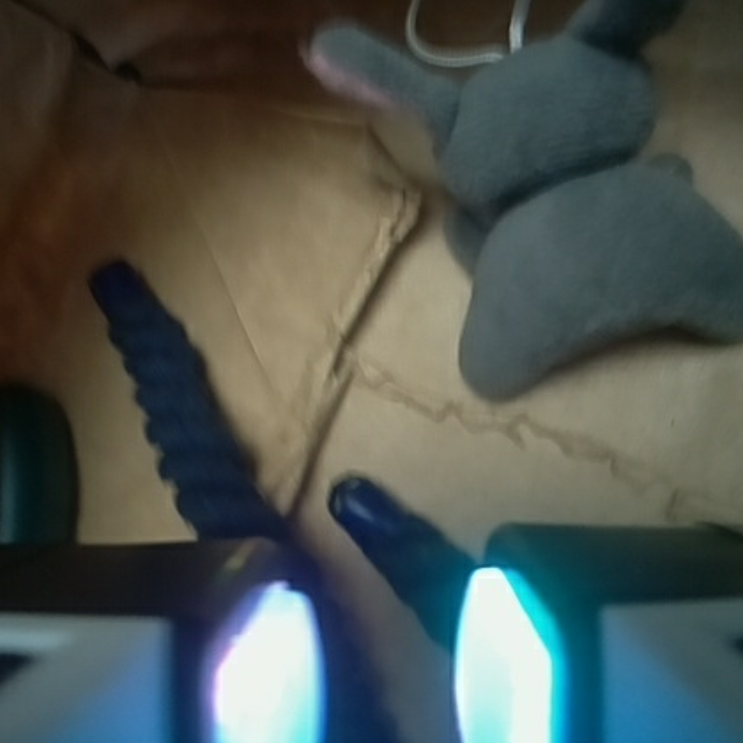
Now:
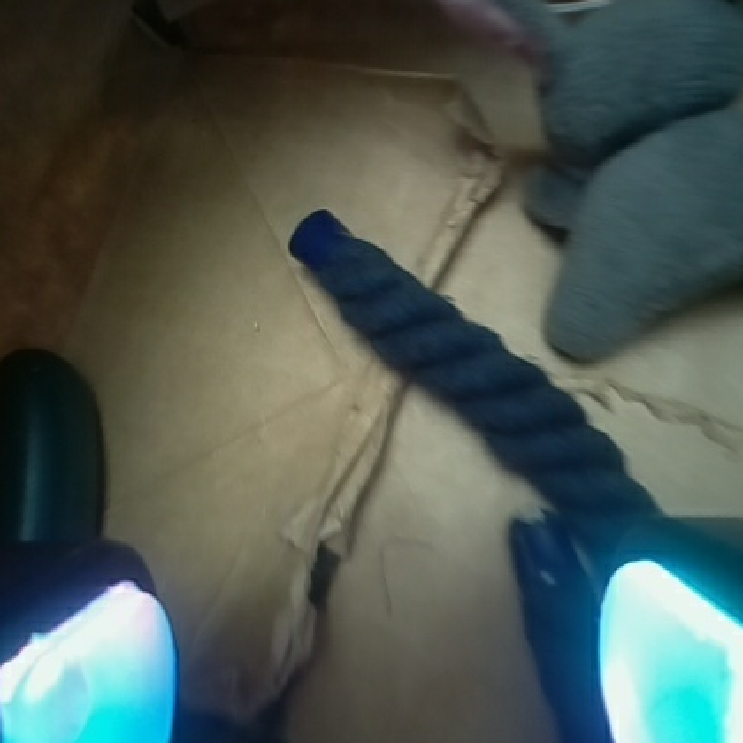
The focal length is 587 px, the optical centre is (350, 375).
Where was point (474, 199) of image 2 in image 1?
[393, 238]
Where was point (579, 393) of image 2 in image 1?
[492, 430]
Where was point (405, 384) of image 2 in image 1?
[329, 419]
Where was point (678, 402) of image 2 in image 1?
[586, 441]
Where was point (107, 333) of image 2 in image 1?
[77, 360]
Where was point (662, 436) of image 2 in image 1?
[569, 474]
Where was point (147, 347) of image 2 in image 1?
[111, 374]
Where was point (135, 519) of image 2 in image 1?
[101, 527]
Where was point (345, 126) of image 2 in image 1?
[281, 160]
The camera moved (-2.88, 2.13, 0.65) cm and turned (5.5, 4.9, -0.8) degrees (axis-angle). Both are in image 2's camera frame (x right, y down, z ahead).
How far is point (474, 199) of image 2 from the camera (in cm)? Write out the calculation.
In image 1: (393, 238)
Lens distortion: small
With the camera's turn undone = (393, 238) rotated by (-5.5, -4.9, 0.8) degrees = (344, 297)
Shift in x = 344 - 474 = -130 px
Pixels from centre = 344 - 350 = -6 px
Depth = (focal length * move right - pixels from centre * move ahead) / shift = (587 * (-2.88) - (-6) * 0.65) / (-130) = (-1690.56 - (-3.9)) / (-130) = -1686.66 / (-130) = 13.0 cm
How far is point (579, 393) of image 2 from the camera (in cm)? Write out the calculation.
In image 1: (492, 430)
Lens distortion: small
With the camera's turn undone = (492, 430) rotated by (-5.5, -4.9, 0.8) degrees = (440, 488)
Shift in x = 440 - 579 = -139 px
Pixels from centre = 440 - 350 = 90 px
Depth = (focal length * move right - pixels from centre * move ahead) / shift = (587 * (-2.88) - 90 * 0.65) / (-139) = (-1690.56 - 58.5) / (-139) = -1749.06 / (-139) = 12.6 cm
